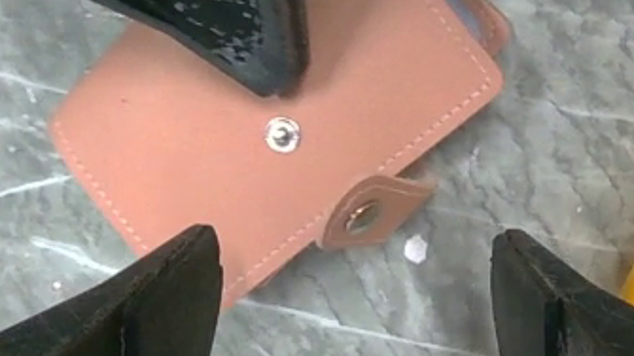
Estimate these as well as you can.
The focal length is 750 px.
Question: Is the gripper's aim off the card holder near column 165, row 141 by no more than 0.045 meters?
[A] Yes
[B] No
Answer: B

Question: How far does the card holder lie from the point of view of this shot?
[A] 0.192 meters
[B] 0.381 meters
Answer: A

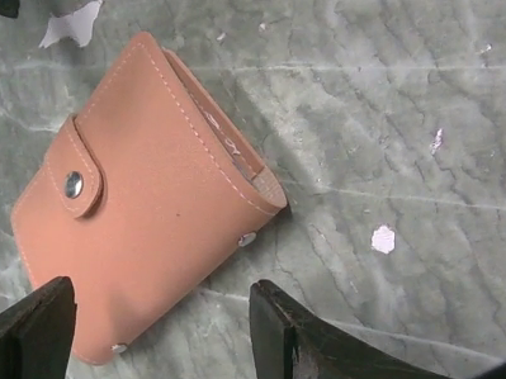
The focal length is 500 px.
Question: How far does the brown cover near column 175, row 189 lie from the point of view of this shot?
[A] 0.105 meters
[B] 0.156 meters
Answer: B

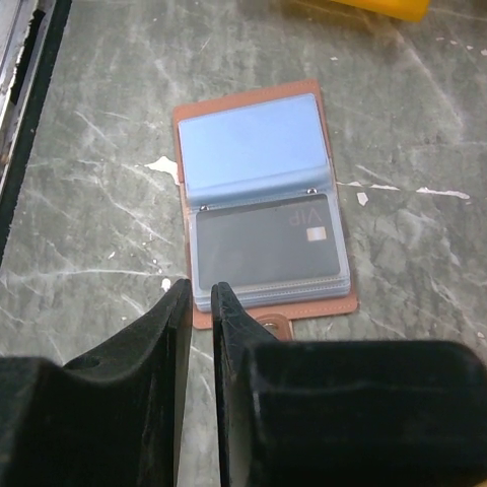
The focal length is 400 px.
Question: How far does the card holder near column 264, row 232 lie from the point of view of this shot?
[A] 1.205 meters
[B] 0.715 meters
[C] 0.424 meters
[D] 0.252 meters
Answer: D

